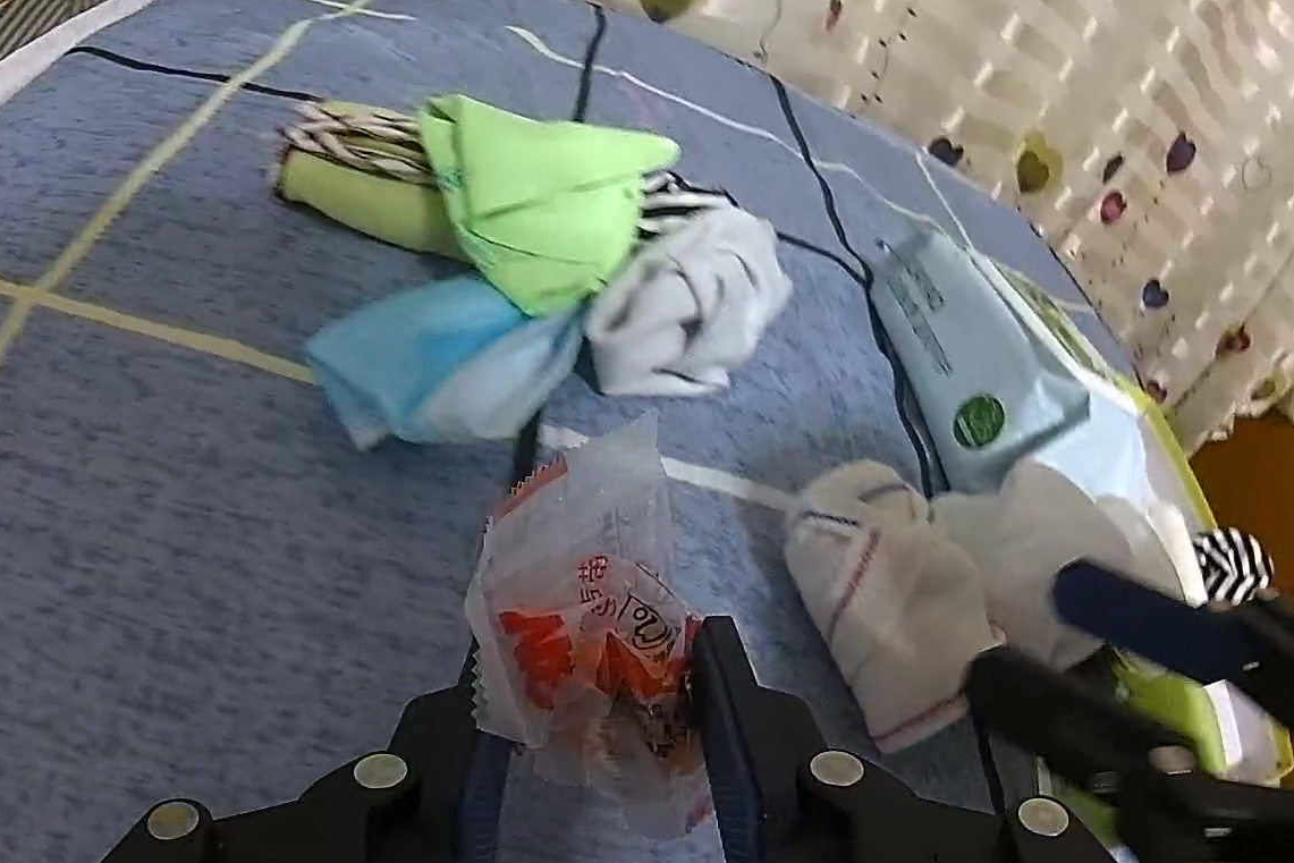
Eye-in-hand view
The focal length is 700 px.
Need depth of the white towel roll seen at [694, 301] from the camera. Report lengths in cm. 20.2 cm
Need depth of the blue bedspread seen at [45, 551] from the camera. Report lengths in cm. 12.5 cm
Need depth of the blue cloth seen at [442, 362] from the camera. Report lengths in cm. 16.7 cm
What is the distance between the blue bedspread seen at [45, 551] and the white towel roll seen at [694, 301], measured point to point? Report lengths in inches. 7.4 in
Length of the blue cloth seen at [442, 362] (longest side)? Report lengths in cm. 7.3 cm
